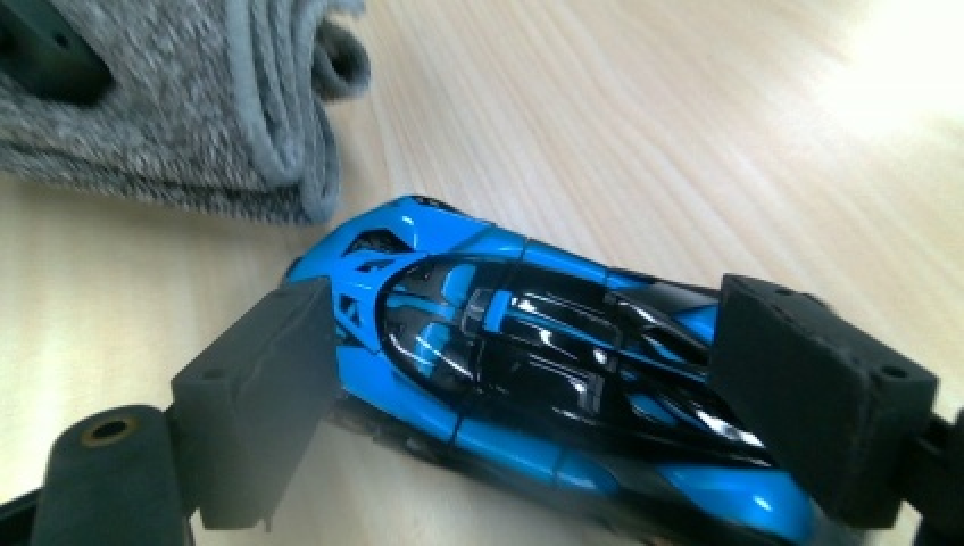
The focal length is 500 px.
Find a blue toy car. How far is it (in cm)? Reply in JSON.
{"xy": [519, 365], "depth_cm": 11.4}
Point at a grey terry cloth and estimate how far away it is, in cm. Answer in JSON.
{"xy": [205, 137], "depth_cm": 10.9}
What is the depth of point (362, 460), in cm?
13.1
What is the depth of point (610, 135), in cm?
20.2
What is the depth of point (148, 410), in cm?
6.2
